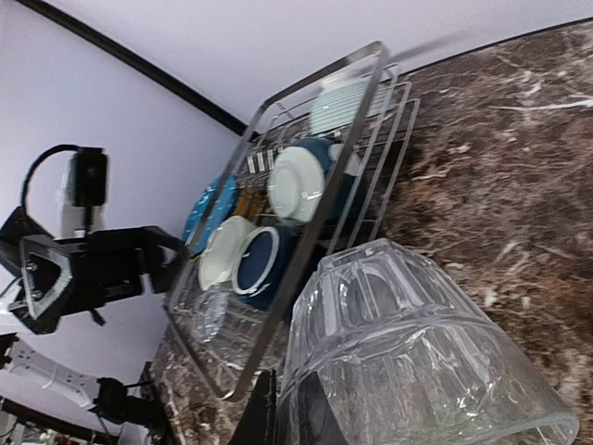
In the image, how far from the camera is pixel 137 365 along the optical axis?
0.76 meters

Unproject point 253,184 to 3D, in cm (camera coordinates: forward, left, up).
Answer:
(62.1, 6.8, 7.5)

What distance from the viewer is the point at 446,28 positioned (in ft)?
1.16

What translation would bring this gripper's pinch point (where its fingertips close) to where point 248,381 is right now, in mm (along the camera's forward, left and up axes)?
(135, 31, -73)

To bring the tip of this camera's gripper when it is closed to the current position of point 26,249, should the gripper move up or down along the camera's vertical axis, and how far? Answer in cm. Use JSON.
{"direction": "up", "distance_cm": 3.1}

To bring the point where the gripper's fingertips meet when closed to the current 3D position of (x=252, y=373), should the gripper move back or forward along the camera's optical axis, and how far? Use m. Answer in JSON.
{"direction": "forward", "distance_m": 0.136}

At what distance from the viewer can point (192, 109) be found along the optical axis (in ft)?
2.76

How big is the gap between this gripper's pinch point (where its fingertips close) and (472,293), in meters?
0.20

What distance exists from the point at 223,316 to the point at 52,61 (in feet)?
2.73

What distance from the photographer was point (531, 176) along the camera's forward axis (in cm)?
21.9

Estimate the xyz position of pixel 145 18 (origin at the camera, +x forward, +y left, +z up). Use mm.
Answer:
(562, 322, 461)

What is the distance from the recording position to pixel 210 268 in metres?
0.38

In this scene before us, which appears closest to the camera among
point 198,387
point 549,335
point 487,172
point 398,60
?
point 549,335

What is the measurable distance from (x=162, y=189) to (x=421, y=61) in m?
0.68

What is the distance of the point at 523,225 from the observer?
0.21m

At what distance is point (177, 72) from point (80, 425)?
1027mm

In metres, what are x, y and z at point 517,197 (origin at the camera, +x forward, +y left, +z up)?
(0.224, -0.197, 0.022)

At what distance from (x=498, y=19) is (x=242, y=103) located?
2.092ft

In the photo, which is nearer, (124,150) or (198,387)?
(198,387)

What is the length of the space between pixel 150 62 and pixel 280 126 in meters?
0.41

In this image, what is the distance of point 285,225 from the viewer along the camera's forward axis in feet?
1.08

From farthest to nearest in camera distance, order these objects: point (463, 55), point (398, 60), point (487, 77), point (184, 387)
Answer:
point (184, 387), point (398, 60), point (463, 55), point (487, 77)

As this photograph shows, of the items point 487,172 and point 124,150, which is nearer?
point 487,172

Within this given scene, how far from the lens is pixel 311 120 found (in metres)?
0.36

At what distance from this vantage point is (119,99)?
2.381 feet

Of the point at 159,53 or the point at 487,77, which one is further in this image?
the point at 159,53

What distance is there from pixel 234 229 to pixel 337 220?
13.3 centimetres
